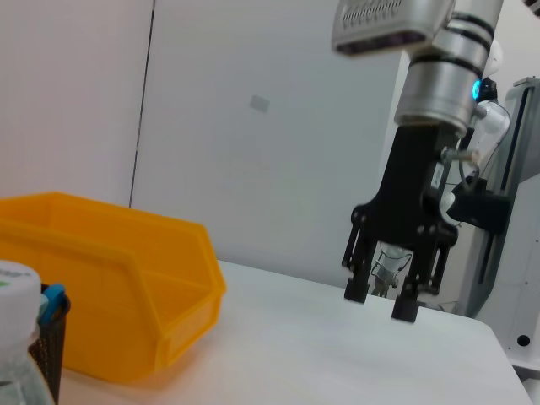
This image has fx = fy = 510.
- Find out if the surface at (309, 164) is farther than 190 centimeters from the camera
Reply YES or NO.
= NO
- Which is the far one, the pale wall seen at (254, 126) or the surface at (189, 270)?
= pale wall seen at (254, 126)
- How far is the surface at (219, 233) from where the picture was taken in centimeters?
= 86.0
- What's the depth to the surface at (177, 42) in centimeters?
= 83.0
